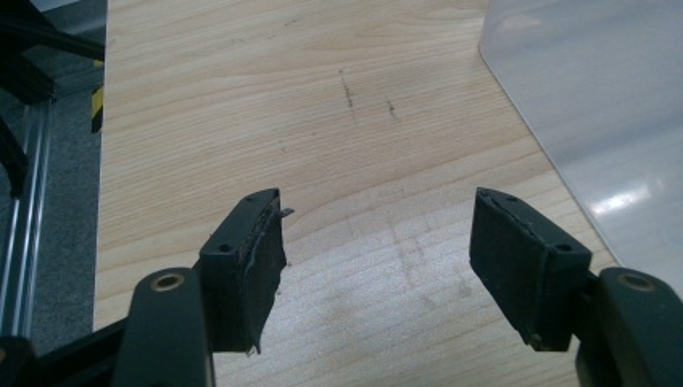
Query: Checking: how far is the spot at pixel x=224, y=331 from my camera right now?
Result: 7.4 centimeters
Query: Checking: how far is the spot at pixel x=255, y=179 from my camera right now?
Result: 18.6 centimeters
Query: Checking: how far is the spot at pixel x=540, y=303 from my camera right now?
Result: 7.3 centimeters
Query: Checking: how far is the spot at pixel x=229, y=344 from my camera right now?
Result: 7.5 centimeters
